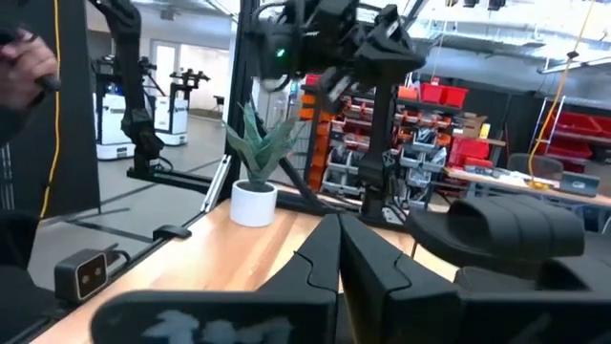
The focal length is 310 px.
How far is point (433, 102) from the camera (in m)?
2.02
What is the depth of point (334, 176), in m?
2.30
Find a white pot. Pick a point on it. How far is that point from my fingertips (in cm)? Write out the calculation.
Where the fingertips would meet: at (337, 225), depth ≈ 10.9 cm
White pot: at (253, 204), depth ≈ 61.6 cm
Ahead = object depth - fingertip depth = 61.6 - 10.9 = 50.7 cm
Right of the fingertips ≈ -11.7 cm
Down from the fingertips ≈ 4.6 cm
Straight-line distance = √(ahead² + right² + down²) = √(50.7² + (-11.7)² + 4.6²) = 52.2 cm
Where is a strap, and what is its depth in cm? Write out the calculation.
Pixel: (474, 206)
Opposite edges: (457, 199), (520, 247)
Size in pixels = √((520 - 457)² + (247 - 199)²) = 79 px
Real size ≈ 6.9 cm
Depth = focal length · real size / size in pixels = 310 · 6.9 / 79 = 27.1 cm
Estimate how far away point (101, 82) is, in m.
2.85
